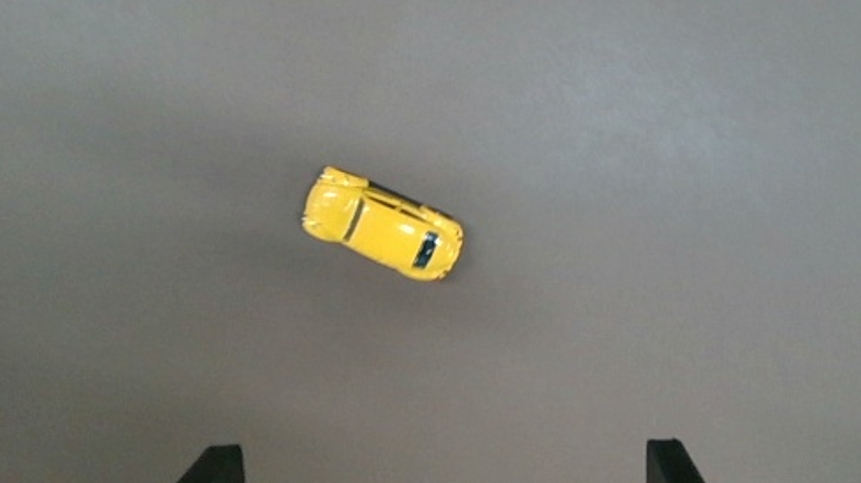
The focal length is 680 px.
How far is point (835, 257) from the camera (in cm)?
47.4
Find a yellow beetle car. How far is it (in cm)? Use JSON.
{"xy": [389, 227], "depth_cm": 44.0}
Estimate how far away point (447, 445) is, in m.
0.50
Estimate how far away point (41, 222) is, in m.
0.48
